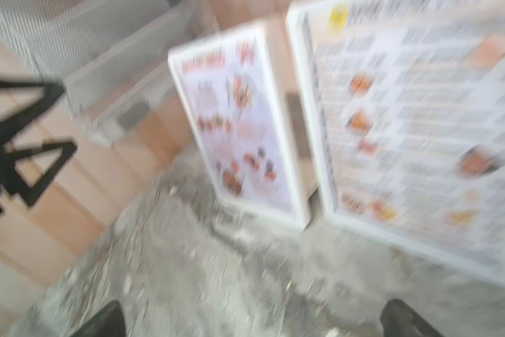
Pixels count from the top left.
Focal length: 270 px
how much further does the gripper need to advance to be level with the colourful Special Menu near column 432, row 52 About 118 mm along the axis.
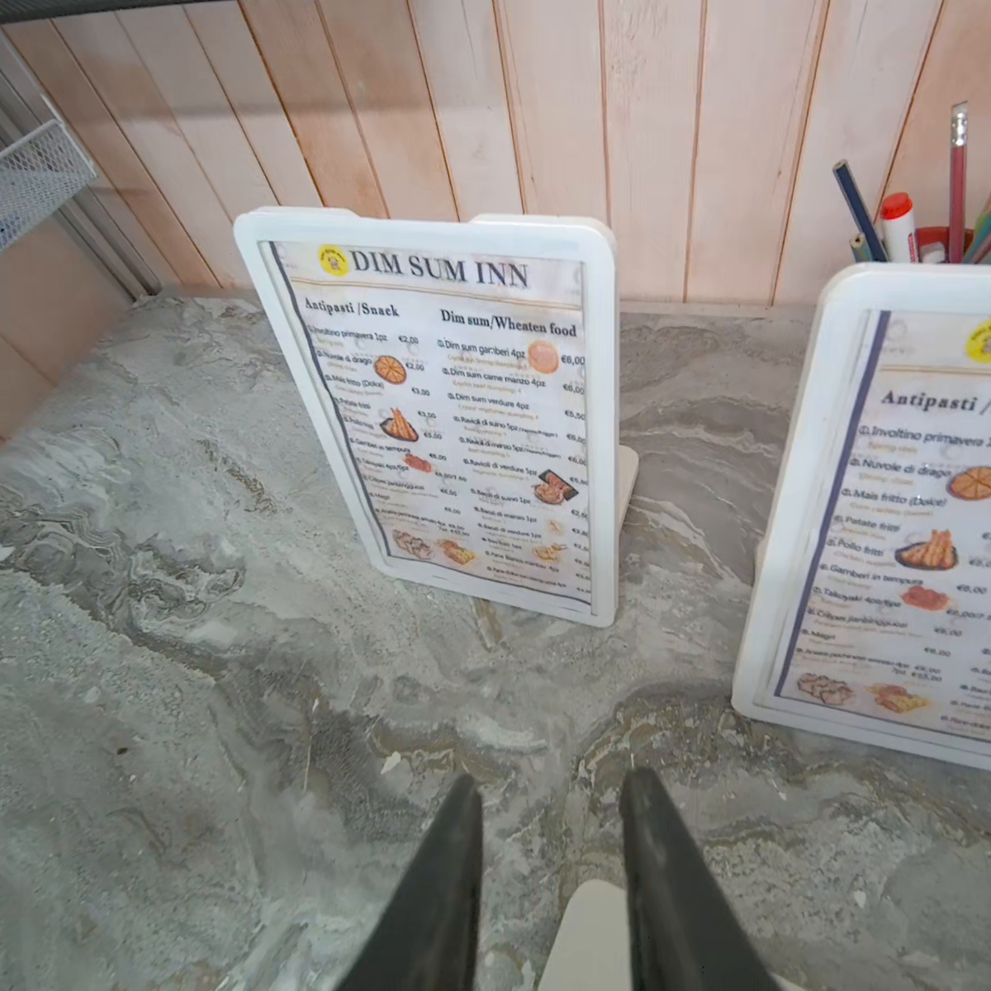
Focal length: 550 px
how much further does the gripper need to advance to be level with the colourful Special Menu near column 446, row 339 About 171 mm along the axis.
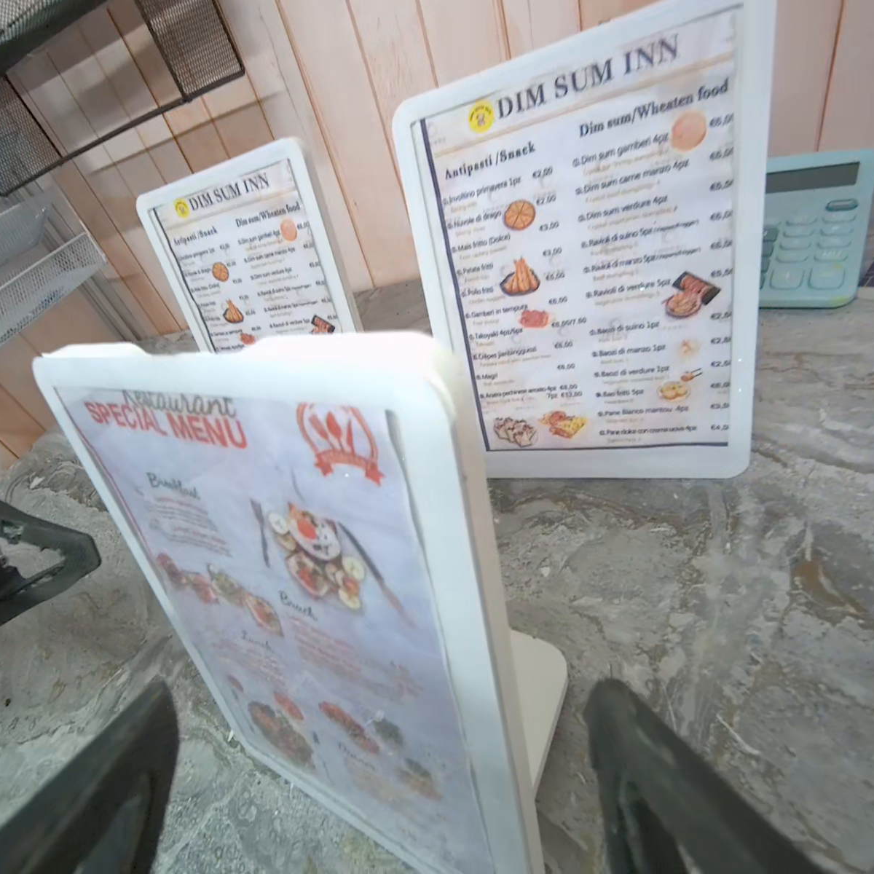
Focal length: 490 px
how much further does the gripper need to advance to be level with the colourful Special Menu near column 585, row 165 About 216 mm along the axis.
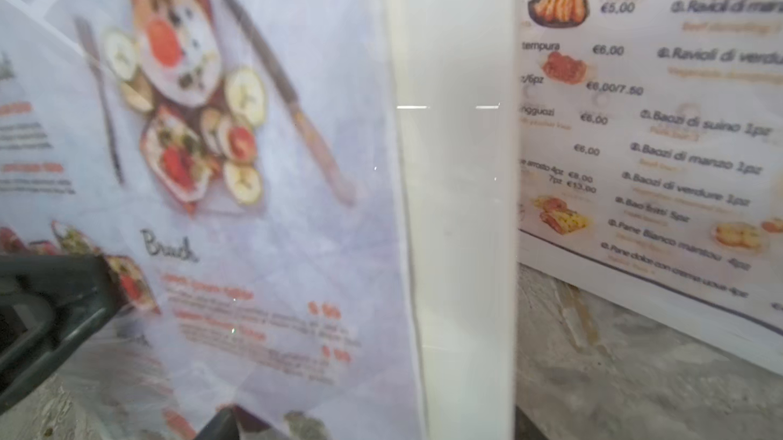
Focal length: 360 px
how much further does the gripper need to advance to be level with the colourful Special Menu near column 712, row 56 About 58 mm along the axis.
